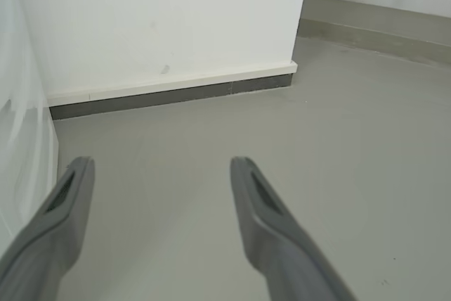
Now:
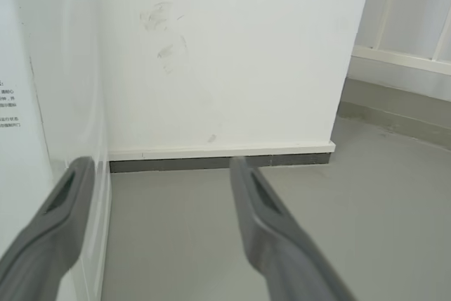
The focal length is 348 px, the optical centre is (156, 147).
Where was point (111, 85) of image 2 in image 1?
[37, 14]
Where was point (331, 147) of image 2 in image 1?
[293, 67]
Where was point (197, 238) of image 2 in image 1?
[155, 180]
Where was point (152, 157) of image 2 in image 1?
[100, 97]
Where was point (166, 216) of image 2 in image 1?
[121, 161]
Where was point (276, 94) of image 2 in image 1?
[231, 11]
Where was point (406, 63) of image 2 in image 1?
out of view
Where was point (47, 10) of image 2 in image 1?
out of view
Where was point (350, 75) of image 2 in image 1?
out of view
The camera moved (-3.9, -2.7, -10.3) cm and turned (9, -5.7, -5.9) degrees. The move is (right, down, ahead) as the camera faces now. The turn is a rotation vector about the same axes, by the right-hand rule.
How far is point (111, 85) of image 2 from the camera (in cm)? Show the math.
In image 1: (37, 14)
Lens distortion: small
Corrected for the turn = (37, 14) rotated by (-9, 5.7, 5.9) degrees = (90, 67)
Parallax in x = 90 - 111 = -21 px
Pixels from centre = 90 - 156 = -66 px
Depth = (focal length × move right - pixels from centre × move ahead) / parallax = (348 × (-3.9) - (-66) × (-10.3)) / (-21) = (-1357.2 - 679.8) / (-21) = -2037 / (-21) = 97.0 cm
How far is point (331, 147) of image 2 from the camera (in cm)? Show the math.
In image 1: (293, 67)
Lens distortion: small
Corrected for the turn = (293, 67) rotated by (-9, 5.7, 5.9) degrees = (336, 137)
Parallax in y = 137 - 147 = -10 px
Pixels from centre = 137 - 147 = -10 px
Depth = (focal length × move down - pixels from centre × move ahead) / parallax = (348 × (-2.7) - (-10) × (-10.3)) / (-10) = (-939.6 - 103) / (-10) = -1042.6 / (-10) = 104.3 cm
